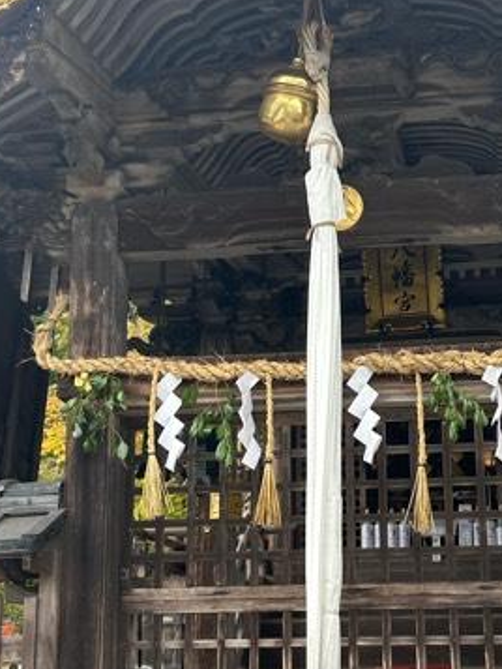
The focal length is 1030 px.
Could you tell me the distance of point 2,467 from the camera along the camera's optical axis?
732 centimetres

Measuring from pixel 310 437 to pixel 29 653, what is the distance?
6.74 feet

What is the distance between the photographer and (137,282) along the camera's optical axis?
8064 millimetres

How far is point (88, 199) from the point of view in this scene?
227 inches

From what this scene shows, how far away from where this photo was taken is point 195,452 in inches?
218

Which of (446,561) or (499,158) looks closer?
(446,561)

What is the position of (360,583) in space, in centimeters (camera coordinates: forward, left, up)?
(499, -54, -123)

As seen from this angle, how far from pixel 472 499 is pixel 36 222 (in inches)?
165

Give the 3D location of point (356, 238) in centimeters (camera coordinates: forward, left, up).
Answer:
(553, -58, 51)

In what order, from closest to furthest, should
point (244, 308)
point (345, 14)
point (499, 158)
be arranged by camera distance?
point (345, 14)
point (499, 158)
point (244, 308)

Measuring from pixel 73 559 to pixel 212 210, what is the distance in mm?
2033

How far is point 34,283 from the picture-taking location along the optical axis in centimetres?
749

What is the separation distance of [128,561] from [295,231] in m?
2.00

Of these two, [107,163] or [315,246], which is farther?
[107,163]

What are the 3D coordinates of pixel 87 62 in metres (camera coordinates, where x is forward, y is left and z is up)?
(5.48, 0.84, 1.40)

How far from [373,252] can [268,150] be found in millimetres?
1126

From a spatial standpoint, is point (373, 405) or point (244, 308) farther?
point (244, 308)

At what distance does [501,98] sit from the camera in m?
5.46

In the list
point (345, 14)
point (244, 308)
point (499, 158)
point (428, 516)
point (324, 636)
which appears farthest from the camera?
point (244, 308)

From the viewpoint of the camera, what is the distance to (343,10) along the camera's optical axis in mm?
5552

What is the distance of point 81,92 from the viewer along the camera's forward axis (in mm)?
5440

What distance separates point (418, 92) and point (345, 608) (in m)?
2.76

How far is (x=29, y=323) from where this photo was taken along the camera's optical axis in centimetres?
771
